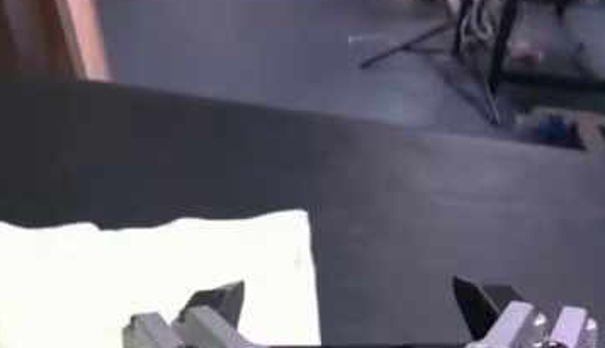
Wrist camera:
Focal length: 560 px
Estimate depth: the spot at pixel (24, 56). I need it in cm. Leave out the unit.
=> 109.6
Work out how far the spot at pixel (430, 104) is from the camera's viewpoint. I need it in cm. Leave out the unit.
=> 203.3
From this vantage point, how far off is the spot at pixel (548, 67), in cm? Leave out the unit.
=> 234.5
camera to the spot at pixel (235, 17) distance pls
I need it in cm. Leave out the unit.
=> 271.6
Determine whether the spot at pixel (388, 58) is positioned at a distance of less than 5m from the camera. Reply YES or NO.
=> YES
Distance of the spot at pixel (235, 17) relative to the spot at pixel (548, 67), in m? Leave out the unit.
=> 1.461
